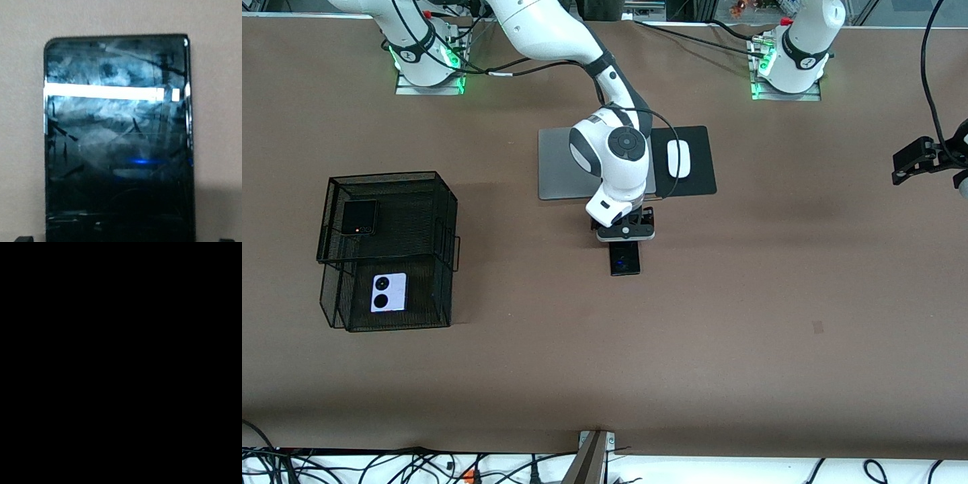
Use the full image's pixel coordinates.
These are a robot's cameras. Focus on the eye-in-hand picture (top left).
Operator: please estimate depth for the slab at pixel (119, 180)
Robot: 0.145 meters
Operator: From the camera's point of view, is the surface at (182, 109) or the surface at (32, 85) farther away?
Robot: the surface at (32, 85)
Operator: Depth of the surface at (10, 186) from the viewer?
Robot: 0.166 meters
Operator: I want the one farther from the camera, the surface at (64, 140) or the surface at (2, 47).
Robot: the surface at (2, 47)
Operator: Looking at this photo, what's the depth of the surface at (77, 107)?
Robot: 0.149 meters
Operator: Give me the range from the camera to the surface at (156, 209).
Robot: 0.142 meters
Operator: Estimate, in the real 3D scene, the distance from the surface at (156, 209) to the slab at pixel (119, 180).
Robot: 0.022 meters
